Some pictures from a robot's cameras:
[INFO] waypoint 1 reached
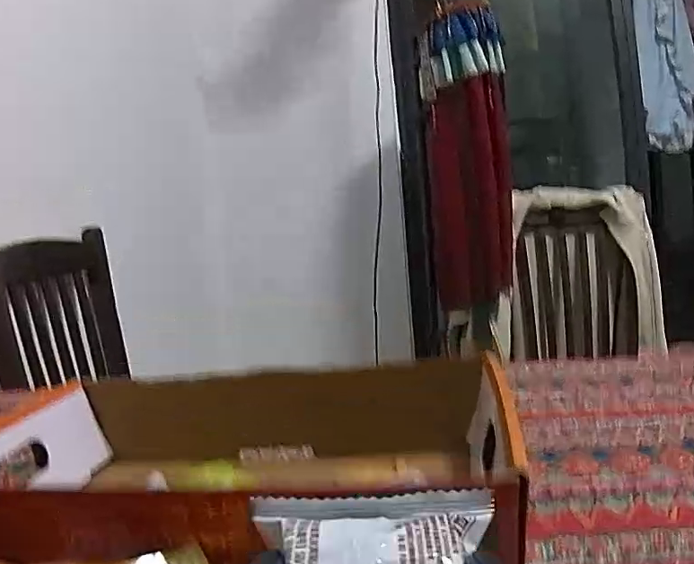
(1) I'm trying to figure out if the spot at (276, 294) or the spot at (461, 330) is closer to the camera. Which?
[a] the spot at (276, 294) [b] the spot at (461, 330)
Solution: [b]
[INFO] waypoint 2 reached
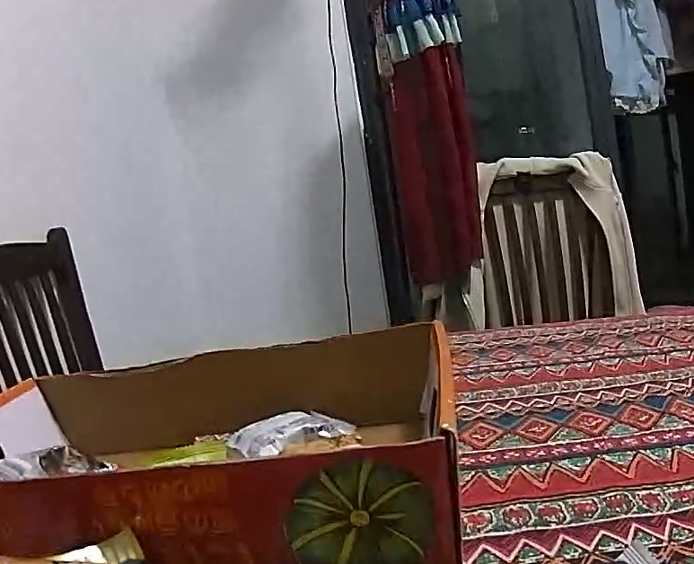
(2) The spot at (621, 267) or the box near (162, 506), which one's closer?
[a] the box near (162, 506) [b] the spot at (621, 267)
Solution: [a]
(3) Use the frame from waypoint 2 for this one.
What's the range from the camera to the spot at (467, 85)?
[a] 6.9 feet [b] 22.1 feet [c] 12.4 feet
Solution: [a]
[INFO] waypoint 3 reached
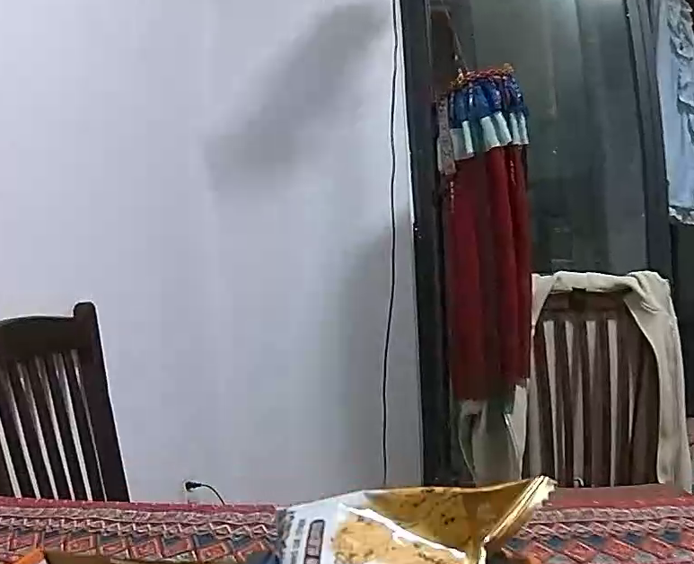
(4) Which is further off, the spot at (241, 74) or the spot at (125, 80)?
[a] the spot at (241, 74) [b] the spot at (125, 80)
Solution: [a]
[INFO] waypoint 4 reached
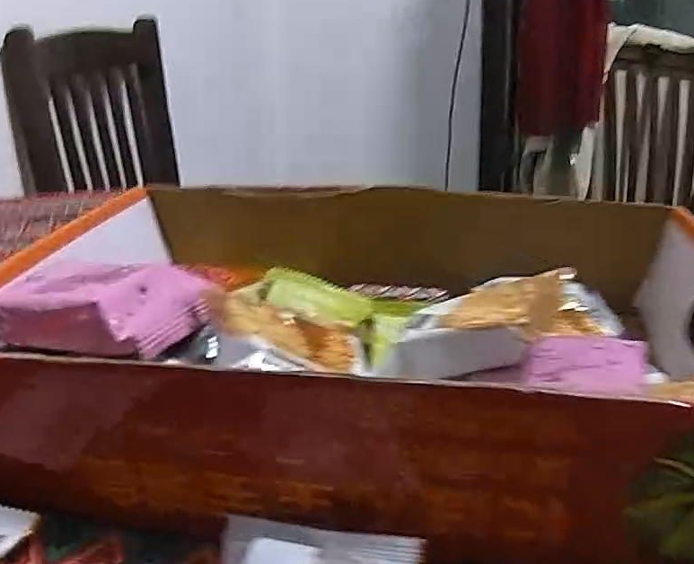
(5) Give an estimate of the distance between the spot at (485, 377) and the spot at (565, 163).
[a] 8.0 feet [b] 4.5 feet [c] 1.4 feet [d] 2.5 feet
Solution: [b]
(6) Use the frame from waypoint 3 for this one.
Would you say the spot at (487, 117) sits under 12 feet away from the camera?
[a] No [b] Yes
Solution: [b]
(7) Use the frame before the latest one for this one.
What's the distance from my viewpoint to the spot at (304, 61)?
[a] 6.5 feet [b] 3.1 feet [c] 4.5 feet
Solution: [a]
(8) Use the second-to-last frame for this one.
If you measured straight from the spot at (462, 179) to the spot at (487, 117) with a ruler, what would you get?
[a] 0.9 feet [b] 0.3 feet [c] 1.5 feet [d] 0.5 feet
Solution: [d]
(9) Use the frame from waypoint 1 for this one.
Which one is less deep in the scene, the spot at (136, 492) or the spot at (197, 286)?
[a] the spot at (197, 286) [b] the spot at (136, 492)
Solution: [b]
